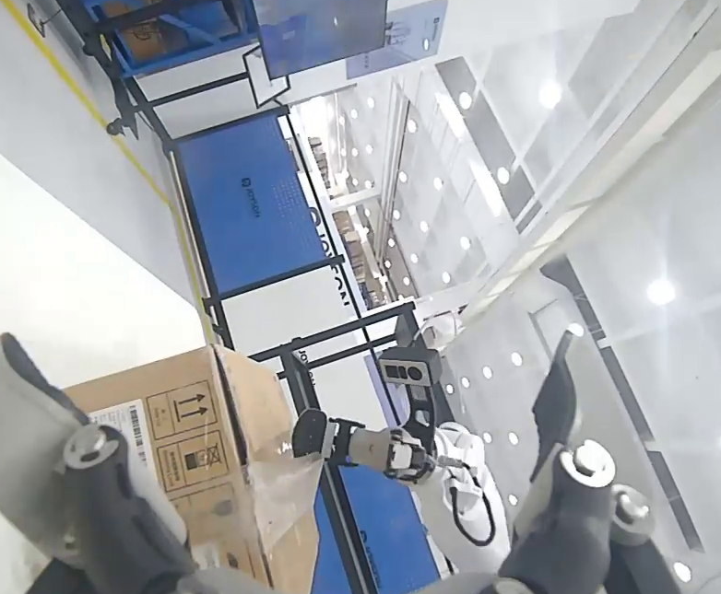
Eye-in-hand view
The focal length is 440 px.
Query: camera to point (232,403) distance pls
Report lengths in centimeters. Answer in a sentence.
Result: From the lens, point (232,403) is about 32 cm away.
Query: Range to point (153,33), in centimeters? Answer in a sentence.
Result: From the lens, point (153,33) is about 274 cm away.
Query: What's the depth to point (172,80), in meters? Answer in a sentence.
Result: From where the picture was taken, point (172,80) is about 3.03 m away.
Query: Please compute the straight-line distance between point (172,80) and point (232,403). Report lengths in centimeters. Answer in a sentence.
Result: The distance of point (172,80) from point (232,403) is about 335 cm.
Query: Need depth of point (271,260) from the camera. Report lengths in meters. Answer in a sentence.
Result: The z-distance from the camera to point (271,260) is 3.47 m.
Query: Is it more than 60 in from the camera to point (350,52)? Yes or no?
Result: yes
